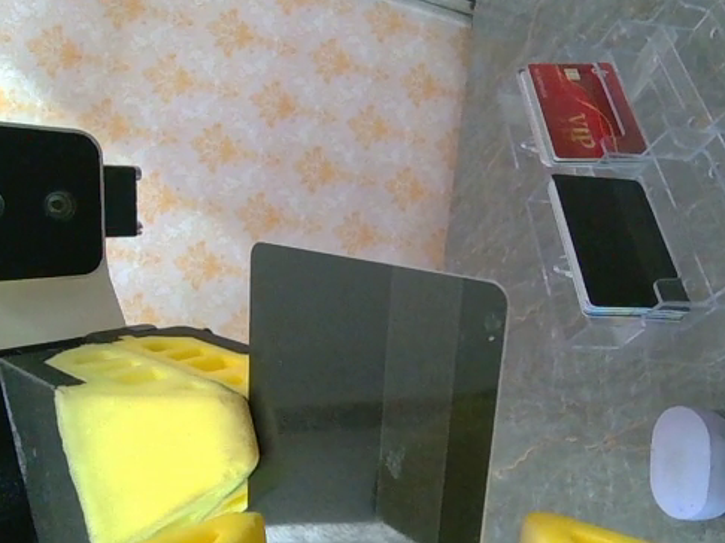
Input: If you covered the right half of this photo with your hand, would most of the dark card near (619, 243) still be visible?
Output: no
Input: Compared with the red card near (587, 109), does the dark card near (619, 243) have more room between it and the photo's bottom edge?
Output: no
